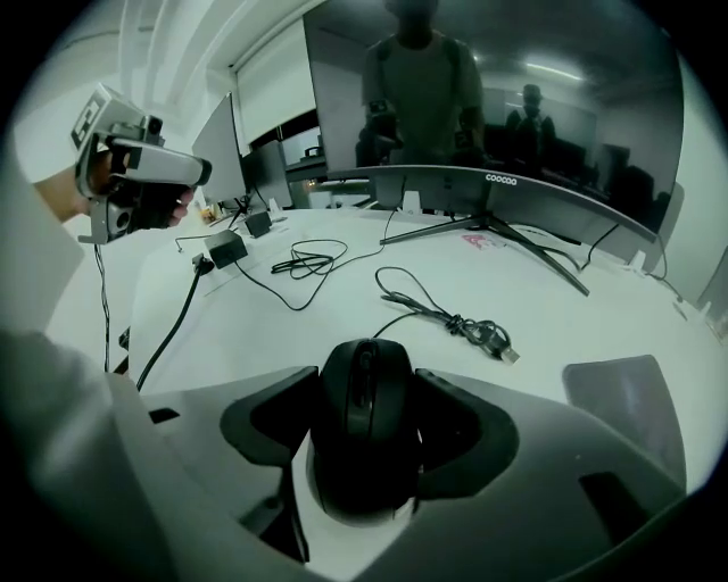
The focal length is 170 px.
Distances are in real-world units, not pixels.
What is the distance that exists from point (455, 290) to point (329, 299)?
147 millimetres

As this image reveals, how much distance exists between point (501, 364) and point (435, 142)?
29.2 cm

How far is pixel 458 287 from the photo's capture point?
0.621ft

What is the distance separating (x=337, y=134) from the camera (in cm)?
25.7

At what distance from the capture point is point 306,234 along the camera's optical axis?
36.8 centimetres

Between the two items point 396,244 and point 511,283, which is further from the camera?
point 396,244

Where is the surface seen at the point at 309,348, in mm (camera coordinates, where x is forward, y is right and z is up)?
(150, -50, -55)

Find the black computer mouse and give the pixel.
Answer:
(364, 398)

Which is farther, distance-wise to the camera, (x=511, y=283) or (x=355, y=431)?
(x=511, y=283)

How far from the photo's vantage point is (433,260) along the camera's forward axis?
0.235m

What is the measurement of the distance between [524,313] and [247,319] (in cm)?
31.6

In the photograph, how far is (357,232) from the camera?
0.341 m

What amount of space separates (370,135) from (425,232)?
0.194 meters

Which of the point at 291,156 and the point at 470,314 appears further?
the point at 291,156

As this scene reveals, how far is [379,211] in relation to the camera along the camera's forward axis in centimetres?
44.3

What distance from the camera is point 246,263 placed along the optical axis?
0.977 feet

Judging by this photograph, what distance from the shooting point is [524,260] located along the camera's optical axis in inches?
8.38

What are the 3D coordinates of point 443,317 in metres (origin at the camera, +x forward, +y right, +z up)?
(0.153, 0.073, -0.027)
